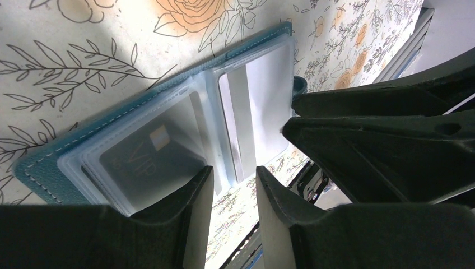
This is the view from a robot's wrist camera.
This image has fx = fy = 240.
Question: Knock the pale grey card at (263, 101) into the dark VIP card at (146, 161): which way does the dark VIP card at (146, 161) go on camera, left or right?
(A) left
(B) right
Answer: (A)

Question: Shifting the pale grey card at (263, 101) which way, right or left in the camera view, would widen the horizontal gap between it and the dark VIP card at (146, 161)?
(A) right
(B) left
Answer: (A)

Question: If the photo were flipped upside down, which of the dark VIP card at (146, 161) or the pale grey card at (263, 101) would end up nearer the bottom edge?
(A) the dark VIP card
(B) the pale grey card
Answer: (B)

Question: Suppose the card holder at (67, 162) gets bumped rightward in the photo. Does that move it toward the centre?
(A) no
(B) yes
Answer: (B)

